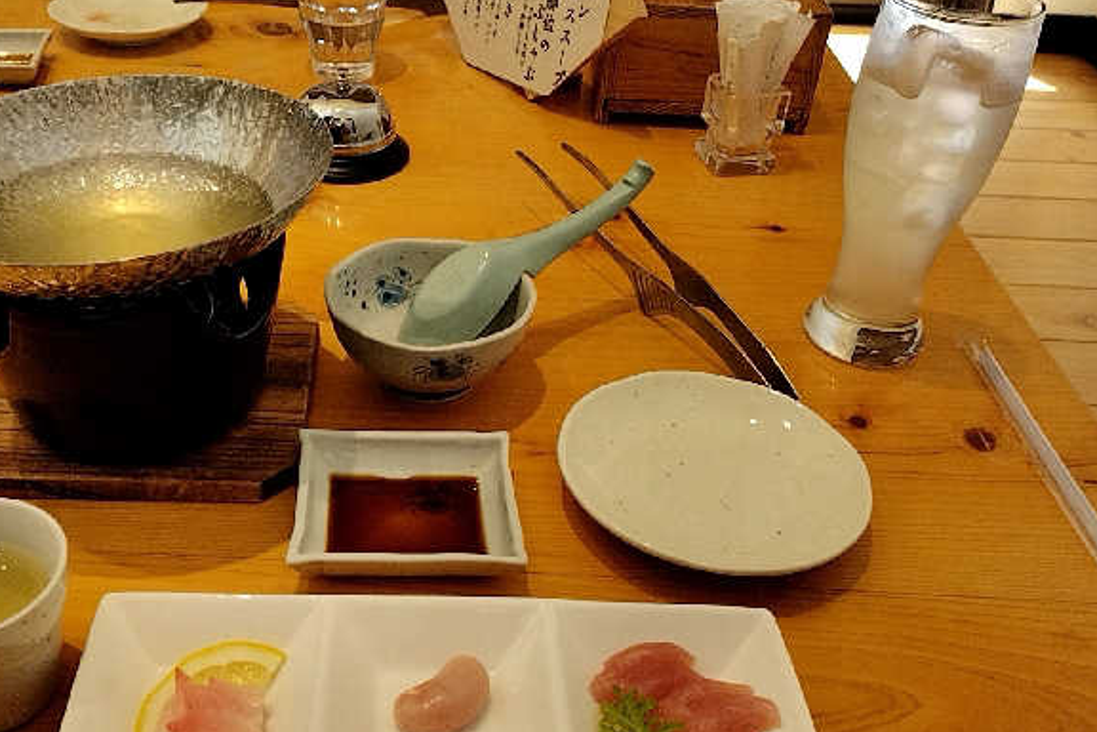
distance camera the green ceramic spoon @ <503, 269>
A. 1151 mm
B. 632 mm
B
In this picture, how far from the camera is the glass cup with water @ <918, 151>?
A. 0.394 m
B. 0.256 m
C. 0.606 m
C
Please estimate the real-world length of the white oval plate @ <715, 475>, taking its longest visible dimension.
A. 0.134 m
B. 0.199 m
A
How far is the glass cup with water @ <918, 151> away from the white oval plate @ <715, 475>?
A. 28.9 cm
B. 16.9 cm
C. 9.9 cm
B
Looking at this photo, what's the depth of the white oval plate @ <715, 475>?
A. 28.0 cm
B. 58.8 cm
B
